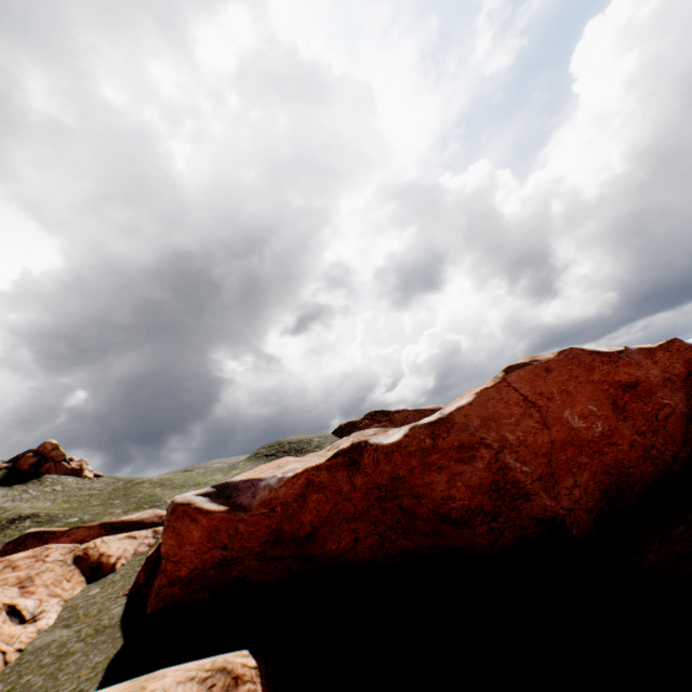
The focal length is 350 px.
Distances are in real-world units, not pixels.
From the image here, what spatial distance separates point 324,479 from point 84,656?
1330 centimetres

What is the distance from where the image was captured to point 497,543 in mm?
16781

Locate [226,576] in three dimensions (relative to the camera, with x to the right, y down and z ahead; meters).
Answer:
(-6.49, 12.53, 18.78)

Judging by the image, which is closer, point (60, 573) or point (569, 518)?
point (569, 518)

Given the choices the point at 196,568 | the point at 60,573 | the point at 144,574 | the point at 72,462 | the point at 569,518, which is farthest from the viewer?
the point at 72,462

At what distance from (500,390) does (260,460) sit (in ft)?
173

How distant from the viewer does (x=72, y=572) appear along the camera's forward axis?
2419 cm

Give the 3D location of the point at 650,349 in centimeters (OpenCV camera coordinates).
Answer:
(1843, 23, 2095)

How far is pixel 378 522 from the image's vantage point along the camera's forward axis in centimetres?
1795

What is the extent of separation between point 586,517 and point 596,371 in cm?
737

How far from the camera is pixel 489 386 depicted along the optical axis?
17.1 metres

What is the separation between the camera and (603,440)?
17.2 meters

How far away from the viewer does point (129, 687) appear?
1046 centimetres

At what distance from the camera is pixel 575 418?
1706cm

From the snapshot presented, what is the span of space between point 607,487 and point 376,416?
163ft

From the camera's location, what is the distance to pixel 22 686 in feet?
48.3

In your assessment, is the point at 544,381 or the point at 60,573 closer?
the point at 544,381

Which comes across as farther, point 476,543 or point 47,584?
point 47,584

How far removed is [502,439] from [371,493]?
6.92 metres

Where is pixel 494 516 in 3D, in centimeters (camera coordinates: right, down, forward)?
(706, 809, 1644)

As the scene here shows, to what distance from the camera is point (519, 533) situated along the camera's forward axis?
54.5 feet

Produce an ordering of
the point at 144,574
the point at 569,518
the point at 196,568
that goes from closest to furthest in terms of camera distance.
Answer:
the point at 569,518 → the point at 196,568 → the point at 144,574

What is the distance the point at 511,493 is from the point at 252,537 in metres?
13.1
